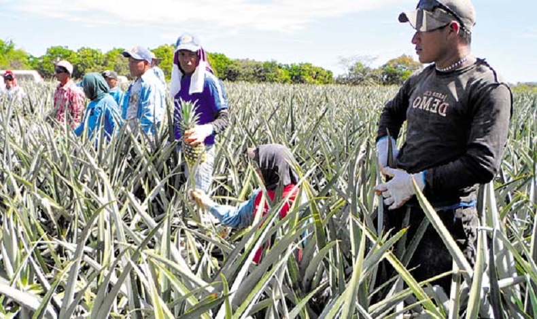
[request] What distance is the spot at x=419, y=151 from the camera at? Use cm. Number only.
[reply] 372.4
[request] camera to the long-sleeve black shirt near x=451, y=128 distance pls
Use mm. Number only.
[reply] 3585
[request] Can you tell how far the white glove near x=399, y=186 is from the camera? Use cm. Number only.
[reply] 352.5
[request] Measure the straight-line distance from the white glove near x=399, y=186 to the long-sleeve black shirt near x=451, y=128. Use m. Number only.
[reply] 0.353
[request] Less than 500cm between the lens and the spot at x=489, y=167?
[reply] Yes
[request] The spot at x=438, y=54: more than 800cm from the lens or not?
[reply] No
